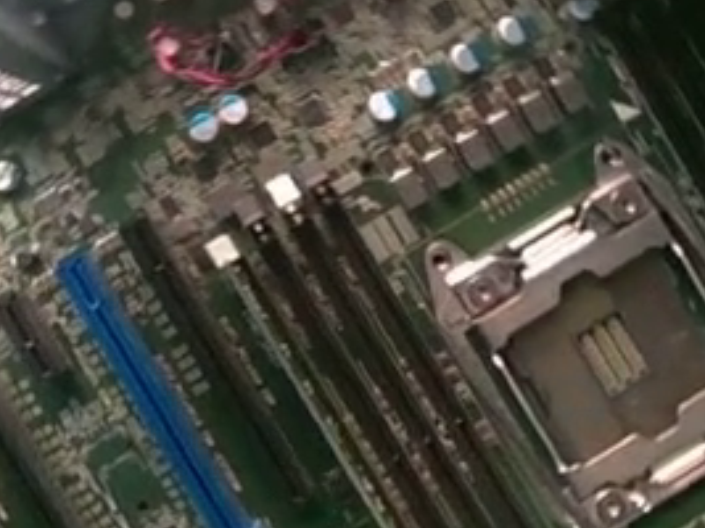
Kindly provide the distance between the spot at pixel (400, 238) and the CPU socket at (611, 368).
7.0 cm
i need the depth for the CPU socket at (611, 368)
30.1 cm
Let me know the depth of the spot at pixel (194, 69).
28.8 cm
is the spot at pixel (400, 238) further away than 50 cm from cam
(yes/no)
no
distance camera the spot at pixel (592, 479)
29.8 cm
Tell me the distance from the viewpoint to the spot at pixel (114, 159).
29.0 cm
